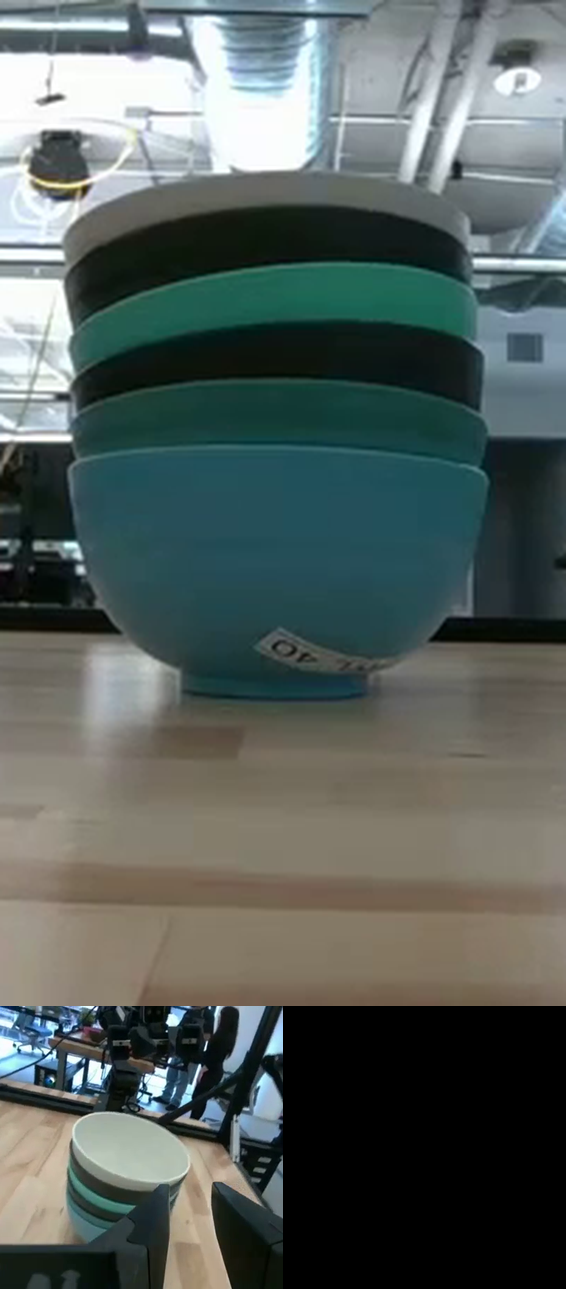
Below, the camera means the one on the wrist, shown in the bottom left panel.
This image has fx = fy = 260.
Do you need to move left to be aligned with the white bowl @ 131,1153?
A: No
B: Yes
B

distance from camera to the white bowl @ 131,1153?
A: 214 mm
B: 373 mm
B

